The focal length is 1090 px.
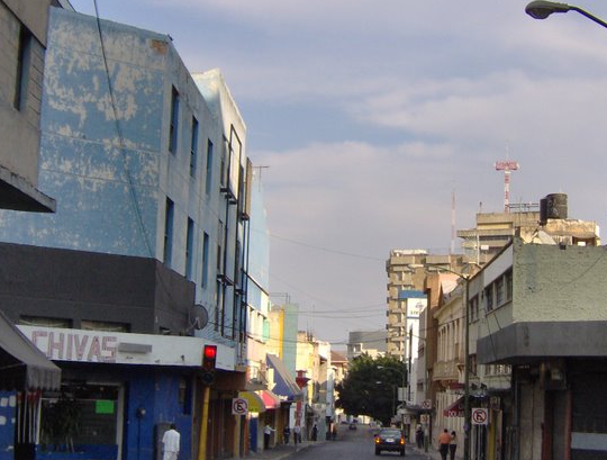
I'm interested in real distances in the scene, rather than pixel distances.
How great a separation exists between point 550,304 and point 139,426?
15131 millimetres

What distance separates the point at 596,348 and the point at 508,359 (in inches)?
219

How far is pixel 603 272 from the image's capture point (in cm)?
3859

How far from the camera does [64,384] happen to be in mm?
33219

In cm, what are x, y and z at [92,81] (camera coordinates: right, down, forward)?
(-643, -454, 3388)

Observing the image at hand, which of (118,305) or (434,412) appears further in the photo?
(434,412)

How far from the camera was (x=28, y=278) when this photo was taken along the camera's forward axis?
32.7 meters

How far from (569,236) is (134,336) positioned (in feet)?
100

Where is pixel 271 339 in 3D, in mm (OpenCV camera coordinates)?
(-2249, 7752, 77698)

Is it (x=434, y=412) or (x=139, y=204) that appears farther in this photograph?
(x=434, y=412)

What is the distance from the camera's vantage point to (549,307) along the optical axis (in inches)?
1527

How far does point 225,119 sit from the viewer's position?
151 ft

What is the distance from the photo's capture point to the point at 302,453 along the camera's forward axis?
206ft

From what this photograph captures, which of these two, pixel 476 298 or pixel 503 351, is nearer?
pixel 503 351

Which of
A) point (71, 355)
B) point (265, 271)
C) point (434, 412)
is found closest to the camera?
point (71, 355)

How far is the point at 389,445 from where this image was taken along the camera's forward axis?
62835 mm

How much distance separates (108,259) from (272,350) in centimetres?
4339

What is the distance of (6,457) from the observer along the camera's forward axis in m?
32.2

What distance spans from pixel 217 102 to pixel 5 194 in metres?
28.5

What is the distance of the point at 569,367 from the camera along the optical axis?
1320 inches

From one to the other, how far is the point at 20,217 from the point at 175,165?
5.75 metres

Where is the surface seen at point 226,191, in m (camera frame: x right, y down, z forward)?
(-3.24, -1.62, 46.43)

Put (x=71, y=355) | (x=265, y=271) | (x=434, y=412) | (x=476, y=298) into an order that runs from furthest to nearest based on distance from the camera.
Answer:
(x=434, y=412) → (x=265, y=271) → (x=476, y=298) → (x=71, y=355)
